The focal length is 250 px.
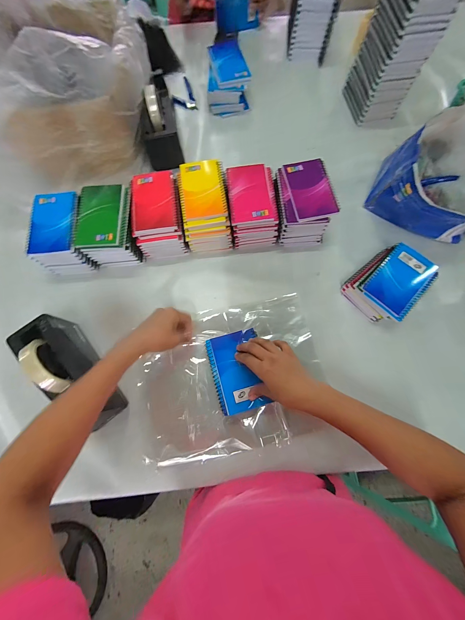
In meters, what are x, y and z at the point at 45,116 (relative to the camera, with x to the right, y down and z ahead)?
(-0.311, -0.322, 0.408)

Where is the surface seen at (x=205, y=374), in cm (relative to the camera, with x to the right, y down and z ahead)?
(-4.9, 11.5, 44.0)

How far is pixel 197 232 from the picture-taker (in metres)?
0.486

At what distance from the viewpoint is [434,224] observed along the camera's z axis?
0.485m

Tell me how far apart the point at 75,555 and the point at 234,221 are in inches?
62.21

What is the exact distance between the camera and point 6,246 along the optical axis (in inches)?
21.72

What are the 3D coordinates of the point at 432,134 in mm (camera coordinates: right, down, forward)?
(414, -364, 509)

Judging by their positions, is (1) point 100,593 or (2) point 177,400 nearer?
(2) point 177,400

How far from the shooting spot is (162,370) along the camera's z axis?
47.6cm

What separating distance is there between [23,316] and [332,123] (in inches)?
37.76

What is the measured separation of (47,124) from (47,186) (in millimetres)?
147

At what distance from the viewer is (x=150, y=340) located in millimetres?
367

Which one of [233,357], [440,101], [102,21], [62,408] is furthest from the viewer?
[440,101]

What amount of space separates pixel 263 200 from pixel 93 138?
33.6 centimetres

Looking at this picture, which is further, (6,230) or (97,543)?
(97,543)

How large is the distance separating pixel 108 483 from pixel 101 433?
0.081m

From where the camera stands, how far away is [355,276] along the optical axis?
1.607 ft

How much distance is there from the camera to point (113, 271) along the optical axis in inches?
20.86

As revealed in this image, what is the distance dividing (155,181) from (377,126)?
2.031 ft

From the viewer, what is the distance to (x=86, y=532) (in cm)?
114.4

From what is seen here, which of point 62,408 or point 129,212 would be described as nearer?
point 62,408

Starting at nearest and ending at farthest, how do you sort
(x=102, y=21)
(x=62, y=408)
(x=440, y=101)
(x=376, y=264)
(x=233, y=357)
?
(x=62, y=408), (x=233, y=357), (x=376, y=264), (x=102, y=21), (x=440, y=101)

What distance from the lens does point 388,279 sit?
0.460 meters
